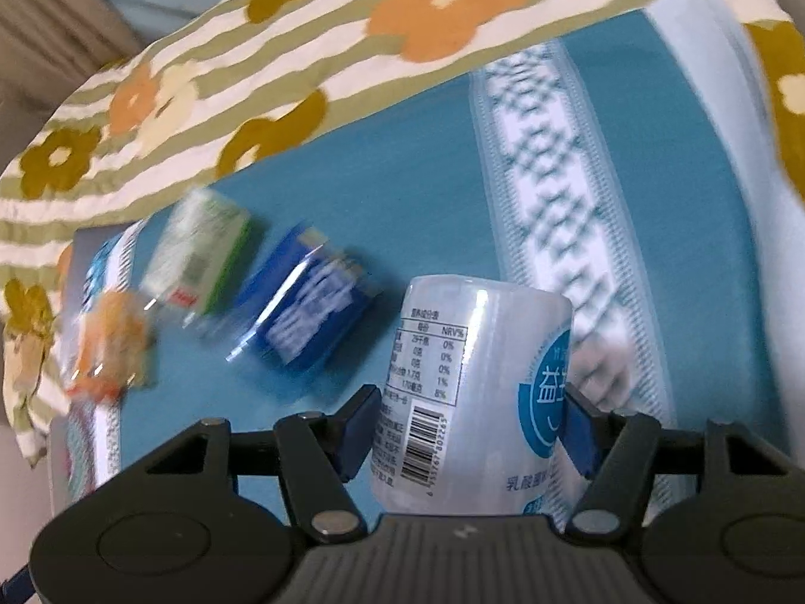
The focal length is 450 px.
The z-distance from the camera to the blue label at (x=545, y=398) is 5 in.
